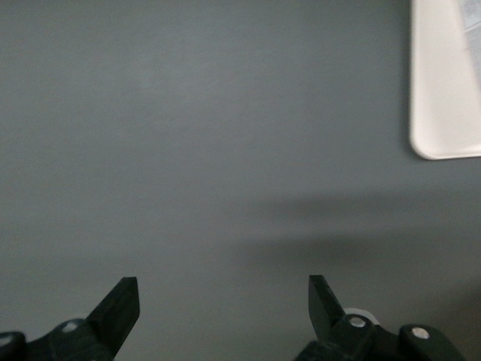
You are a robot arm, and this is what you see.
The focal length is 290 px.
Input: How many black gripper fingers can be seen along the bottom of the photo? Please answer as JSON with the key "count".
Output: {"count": 2}
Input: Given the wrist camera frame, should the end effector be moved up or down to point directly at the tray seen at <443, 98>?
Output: Up, in the camera frame.
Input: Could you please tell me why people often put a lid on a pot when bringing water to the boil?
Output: A lid keeps heat and steam in, so the water boils sooner and uses less energy.
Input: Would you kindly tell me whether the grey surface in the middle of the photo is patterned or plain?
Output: Plain, with soft shadows
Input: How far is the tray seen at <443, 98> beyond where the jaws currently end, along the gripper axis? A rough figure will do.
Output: Close to 237 millimetres.
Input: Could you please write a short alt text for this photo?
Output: A robot gripper's two black fingers reach over a plain grey surface, with the rounded corner of a pale object at the upper right.
